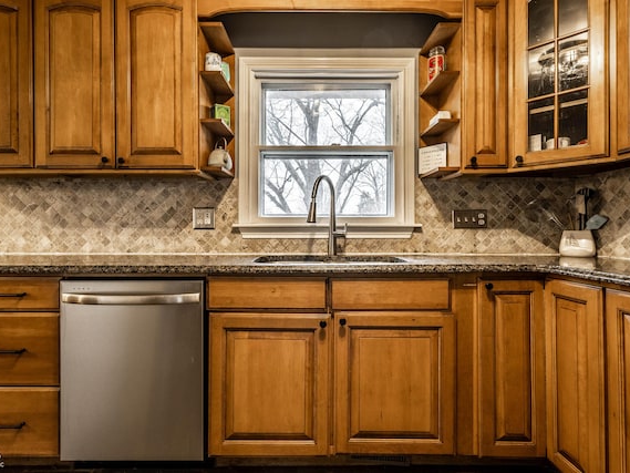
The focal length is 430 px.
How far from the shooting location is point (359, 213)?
257cm

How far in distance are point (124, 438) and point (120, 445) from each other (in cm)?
4

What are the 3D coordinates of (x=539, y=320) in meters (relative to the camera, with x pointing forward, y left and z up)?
(1.81, -0.96, -0.36)

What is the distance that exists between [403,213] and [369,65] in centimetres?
88

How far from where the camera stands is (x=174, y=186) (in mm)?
2491

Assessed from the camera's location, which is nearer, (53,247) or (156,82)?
(156,82)

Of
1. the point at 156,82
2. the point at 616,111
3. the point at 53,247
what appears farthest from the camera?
the point at 53,247

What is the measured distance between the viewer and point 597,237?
2275 mm

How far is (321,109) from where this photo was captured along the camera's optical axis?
2.60 meters

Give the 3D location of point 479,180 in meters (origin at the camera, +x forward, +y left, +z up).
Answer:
(2.45, -0.95, 0.33)

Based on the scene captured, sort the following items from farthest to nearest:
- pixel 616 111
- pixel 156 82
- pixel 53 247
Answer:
pixel 53 247 → pixel 156 82 → pixel 616 111

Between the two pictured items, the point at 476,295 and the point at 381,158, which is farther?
the point at 381,158

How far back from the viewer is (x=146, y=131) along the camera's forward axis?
212 centimetres

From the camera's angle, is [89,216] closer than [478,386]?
No

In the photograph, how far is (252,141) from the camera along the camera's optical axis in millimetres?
2521

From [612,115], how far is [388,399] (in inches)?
58.8

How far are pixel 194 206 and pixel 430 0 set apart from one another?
1.68 m

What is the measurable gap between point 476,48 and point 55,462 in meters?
2.75

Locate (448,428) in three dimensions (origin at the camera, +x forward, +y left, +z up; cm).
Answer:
(183, -58, -82)

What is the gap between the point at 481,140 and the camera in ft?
6.91

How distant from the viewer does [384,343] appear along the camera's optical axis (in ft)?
5.99

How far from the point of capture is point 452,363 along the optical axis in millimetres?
1822

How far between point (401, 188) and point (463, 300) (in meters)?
0.87
